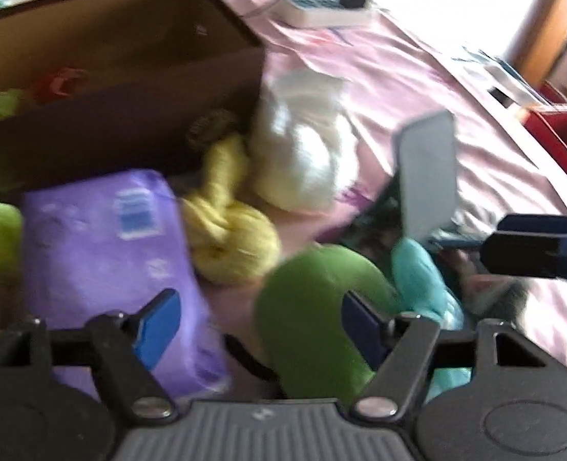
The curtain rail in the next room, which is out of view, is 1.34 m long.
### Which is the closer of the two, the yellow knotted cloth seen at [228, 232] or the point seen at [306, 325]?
the point seen at [306, 325]

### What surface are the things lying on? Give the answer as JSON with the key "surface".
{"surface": "wrinkled pink fabric"}

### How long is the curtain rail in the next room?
1.34 m long

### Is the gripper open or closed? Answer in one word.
Open

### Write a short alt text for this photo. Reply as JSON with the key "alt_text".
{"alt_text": "A gripper above a pink cloth with a purple pack, a rounded green object, knotted yellow and white items and a brown box"}

